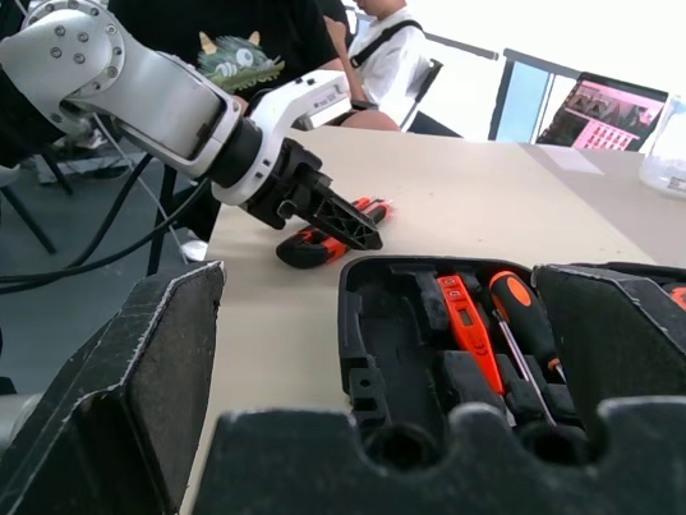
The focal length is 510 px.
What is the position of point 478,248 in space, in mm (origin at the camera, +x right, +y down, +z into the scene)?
(115, -8, 423)

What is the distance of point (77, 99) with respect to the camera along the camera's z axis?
0.266 meters

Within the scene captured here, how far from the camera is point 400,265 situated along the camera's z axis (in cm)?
33.5

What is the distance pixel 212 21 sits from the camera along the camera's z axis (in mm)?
1000

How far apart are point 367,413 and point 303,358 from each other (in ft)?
0.242

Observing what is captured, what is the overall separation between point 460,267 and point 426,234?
9.7 cm

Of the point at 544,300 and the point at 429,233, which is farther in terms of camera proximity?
the point at 429,233

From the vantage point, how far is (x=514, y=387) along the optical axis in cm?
24.7

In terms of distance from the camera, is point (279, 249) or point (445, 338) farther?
point (279, 249)

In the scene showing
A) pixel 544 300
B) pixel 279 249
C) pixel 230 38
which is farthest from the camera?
pixel 230 38

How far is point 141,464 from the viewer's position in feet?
0.208

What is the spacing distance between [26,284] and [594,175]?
62.8cm

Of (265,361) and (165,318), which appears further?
(265,361)

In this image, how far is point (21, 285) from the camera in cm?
31.0

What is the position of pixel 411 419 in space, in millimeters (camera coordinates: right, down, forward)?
(34, 78, 242)

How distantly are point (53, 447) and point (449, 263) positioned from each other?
305 mm

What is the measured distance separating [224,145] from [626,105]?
94.9cm

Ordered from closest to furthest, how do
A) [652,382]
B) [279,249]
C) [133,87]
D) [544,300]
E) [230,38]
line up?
[652,382], [544,300], [133,87], [279,249], [230,38]

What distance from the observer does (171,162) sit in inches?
11.96

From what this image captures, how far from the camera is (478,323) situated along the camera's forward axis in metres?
0.286

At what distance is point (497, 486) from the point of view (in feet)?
0.139

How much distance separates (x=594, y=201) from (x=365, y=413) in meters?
0.454

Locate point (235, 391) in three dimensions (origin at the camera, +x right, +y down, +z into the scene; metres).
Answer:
(-0.054, 0.068, 0.258)
